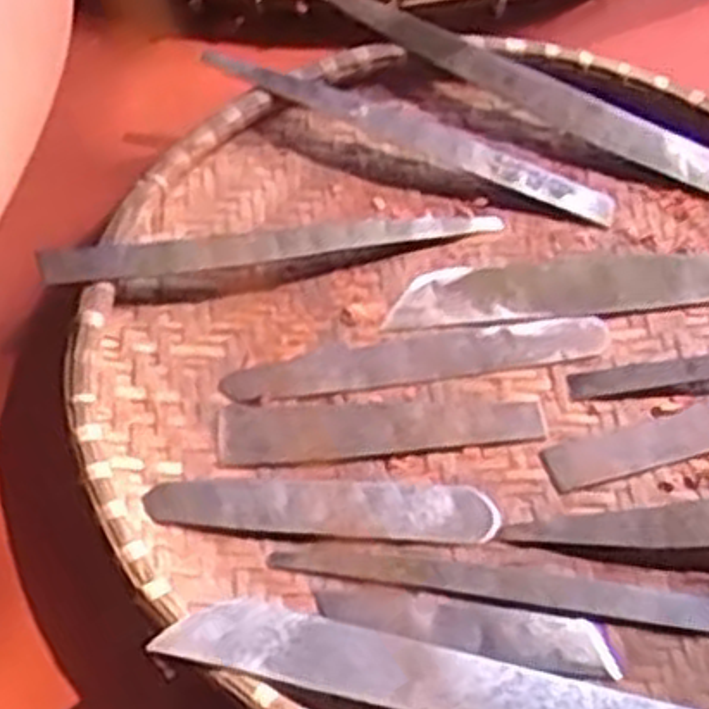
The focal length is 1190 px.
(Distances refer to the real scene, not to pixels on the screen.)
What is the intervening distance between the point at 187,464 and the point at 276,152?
0.157 metres

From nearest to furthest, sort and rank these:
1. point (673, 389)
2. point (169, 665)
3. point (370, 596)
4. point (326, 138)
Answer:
1. point (169, 665)
2. point (370, 596)
3. point (673, 389)
4. point (326, 138)

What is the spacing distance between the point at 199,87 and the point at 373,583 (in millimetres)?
240

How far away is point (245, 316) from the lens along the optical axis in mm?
494

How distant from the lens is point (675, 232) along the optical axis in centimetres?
52.6

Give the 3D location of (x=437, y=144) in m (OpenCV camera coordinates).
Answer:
(0.037, -0.094, 0.536)

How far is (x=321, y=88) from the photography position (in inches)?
20.59

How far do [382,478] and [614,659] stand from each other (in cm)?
10.7

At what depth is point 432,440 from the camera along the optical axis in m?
0.466

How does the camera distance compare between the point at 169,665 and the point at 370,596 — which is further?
the point at 370,596

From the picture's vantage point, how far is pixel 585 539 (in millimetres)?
445

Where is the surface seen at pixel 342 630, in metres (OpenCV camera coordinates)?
(-0.004, 0.095, 0.406)

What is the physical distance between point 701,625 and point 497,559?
0.077m

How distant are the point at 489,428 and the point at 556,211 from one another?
112mm

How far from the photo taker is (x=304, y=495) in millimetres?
447

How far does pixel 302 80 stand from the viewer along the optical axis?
1.730 ft

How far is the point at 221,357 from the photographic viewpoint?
483 mm

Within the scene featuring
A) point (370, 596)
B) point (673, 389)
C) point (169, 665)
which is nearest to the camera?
point (169, 665)

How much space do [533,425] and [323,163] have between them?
0.154 metres

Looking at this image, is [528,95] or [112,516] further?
[528,95]

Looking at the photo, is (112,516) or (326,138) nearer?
(112,516)

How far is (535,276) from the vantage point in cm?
50.9

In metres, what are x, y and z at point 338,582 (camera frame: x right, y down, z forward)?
(-0.006, 0.084, 0.435)
